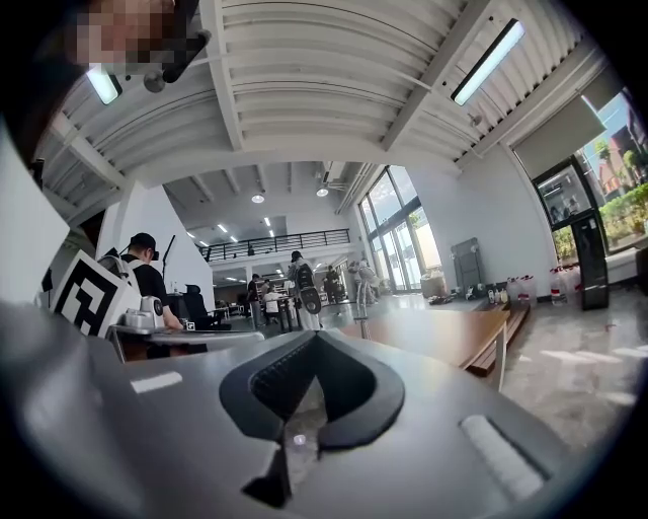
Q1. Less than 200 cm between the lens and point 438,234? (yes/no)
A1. No.

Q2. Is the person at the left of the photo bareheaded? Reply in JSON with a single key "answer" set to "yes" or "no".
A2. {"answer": "no"}

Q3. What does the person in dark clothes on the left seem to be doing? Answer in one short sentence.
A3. They seem to be working at a table, looking down at something in front of them.

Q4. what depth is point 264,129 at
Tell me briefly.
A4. Point 264,129 is at a depth of 139 cm.

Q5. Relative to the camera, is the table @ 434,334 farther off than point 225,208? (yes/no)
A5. No.

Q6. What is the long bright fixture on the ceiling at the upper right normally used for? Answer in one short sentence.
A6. It is used to light up the room.

